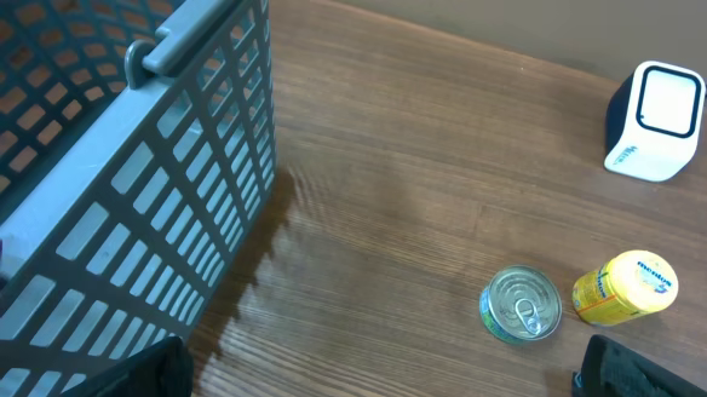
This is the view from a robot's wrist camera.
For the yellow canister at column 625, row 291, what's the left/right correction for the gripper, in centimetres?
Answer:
right by 21.2 centimetres
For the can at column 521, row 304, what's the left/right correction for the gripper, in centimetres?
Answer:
right by 13.3 centimetres
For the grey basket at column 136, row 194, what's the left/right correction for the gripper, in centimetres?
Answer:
left by 12.6 centimetres
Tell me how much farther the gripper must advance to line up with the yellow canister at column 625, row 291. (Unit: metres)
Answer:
~0.213 metres
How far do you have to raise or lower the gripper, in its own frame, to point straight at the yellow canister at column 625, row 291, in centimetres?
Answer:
down by 13.8 centimetres
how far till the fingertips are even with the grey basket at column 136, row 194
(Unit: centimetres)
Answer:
~11.1 centimetres
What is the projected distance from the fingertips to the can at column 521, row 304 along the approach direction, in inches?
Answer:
~9.5 inches
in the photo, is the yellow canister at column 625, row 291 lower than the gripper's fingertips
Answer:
no
